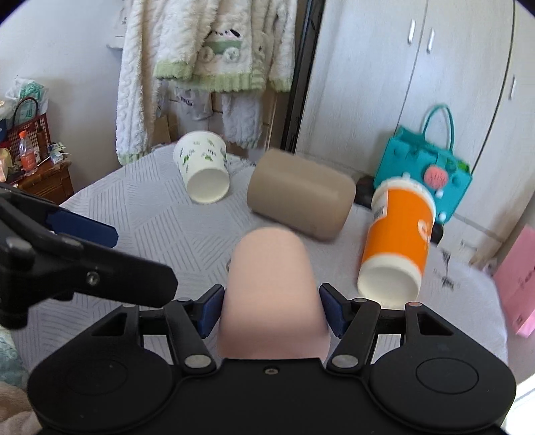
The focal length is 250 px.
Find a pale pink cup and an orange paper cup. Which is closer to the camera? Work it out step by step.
Pale pink cup: at (272, 315), depth ≈ 10.7 cm
Orange paper cup: at (394, 257), depth ≈ 19.1 cm
Compare the depths: 10.7 < 19.1
Answer: pale pink cup
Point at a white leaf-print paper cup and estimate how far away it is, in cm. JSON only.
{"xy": [199, 154], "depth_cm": 27.4}
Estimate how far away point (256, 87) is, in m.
0.649
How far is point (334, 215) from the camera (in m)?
0.241
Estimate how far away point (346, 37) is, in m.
0.637
